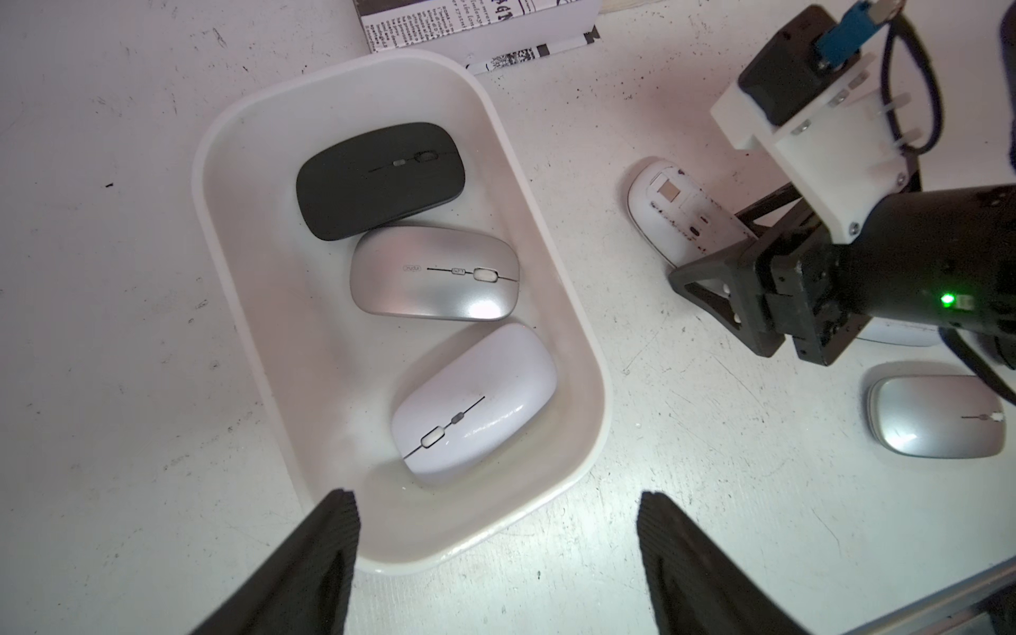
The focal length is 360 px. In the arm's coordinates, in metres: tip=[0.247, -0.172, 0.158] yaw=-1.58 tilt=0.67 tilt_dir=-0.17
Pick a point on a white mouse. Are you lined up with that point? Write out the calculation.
White mouse: at (481, 398)
Spot straight below the gripper: (484, 440)
Gap right in the image ≈ -0.001 m
Gap up in the image ≈ 0.024 m
Image right, in the arm's axes = (cos(yaw), sin(yaw)) = (cos(-1.58), sin(-1.58)) = (-0.009, -1.000)
Image up, in the arm's axes = (-sin(yaw), cos(yaw)) = (1.000, -0.009)
Move = gap right * image right + gap up * image up = -0.001 * (-0.009, -1.000) + 0.024 * (1.000, -0.009) = (0.024, 0.001) m
Target = tip + move = (0.247, -0.172) + (0.024, 0.001) = (0.271, -0.171) m
Length of the move = sqrt(0.024^2 + 0.001^2) = 0.024 m
Lined up (within 0.02 m)? 0.024 >= 0.02, so no
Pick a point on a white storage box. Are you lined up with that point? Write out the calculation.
White storage box: at (340, 362)
Spot straight below the gripper: (484, 440)
Gap right in the image ≈ -0.094 m
Gap up in the image ≈ 0.045 m
Image right, in the arm's axes = (cos(yaw), sin(yaw)) = (cos(-1.58), sin(-1.58)) = (-0.009, -1.000)
Image up, in the arm's axes = (-sin(yaw), cos(yaw)) = (1.000, -0.009)
Move = gap right * image right + gap up * image up = -0.094 * (-0.009, -1.000) + 0.045 * (1.000, -0.009) = (0.046, 0.094) m
Target = tip + move = (0.247, -0.172) + (0.046, 0.094) = (0.293, -0.078) m
Length of the move = sqrt(0.046^2 + 0.094^2) = 0.105 m
Lined up (within 0.02 m)? 0.105 >= 0.02, so no
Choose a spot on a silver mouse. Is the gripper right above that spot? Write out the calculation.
Silver mouse: at (421, 272)
Spot straight below the gripper: (484, 440)
Gap right in the image ≈ -0.041 m
Gap up in the image ≈ 0.098 m
Image right, in the arm's axes = (cos(yaw), sin(yaw)) = (cos(-1.58), sin(-1.58)) = (-0.009, -1.000)
Image up, in the arm's axes = (-sin(yaw), cos(yaw)) = (1.000, -0.009)
Move = gap right * image right + gap up * image up = -0.041 * (-0.009, -1.000) + 0.098 * (1.000, -0.009) = (0.098, 0.040) m
Target = tip + move = (0.247, -0.172) + (0.098, 0.040) = (0.345, -0.132) m
Length of the move = sqrt(0.098^2 + 0.040^2) = 0.106 m
Lined up (within 0.02 m)? 0.106 >= 0.02, so no
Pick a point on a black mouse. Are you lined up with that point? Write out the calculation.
Black mouse: at (393, 173)
Spot straight below the gripper: (484, 440)
Gap right in the image ≈ -0.061 m
Gap up in the image ≈ 0.161 m
Image right, in the arm's axes = (cos(yaw), sin(yaw)) = (cos(-1.58), sin(-1.58)) = (-0.009, -1.000)
Image up, in the arm's axes = (-sin(yaw), cos(yaw)) = (1.000, -0.009)
Move = gap right * image right + gap up * image up = -0.061 * (-0.009, -1.000) + 0.161 * (1.000, -0.009) = (0.162, 0.060) m
Target = tip + move = (0.247, -0.172) + (0.162, 0.060) = (0.409, -0.112) m
Length of the move = sqrt(0.162^2 + 0.060^2) = 0.173 m
Lined up (within 0.02 m)? 0.173 >= 0.02, so no
